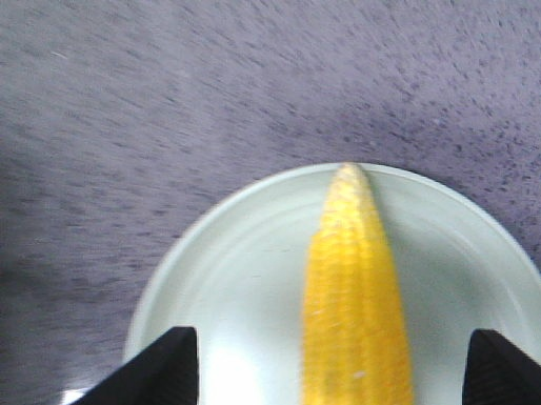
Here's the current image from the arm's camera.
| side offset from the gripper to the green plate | 5 cm left |
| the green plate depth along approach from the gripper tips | 12 cm |
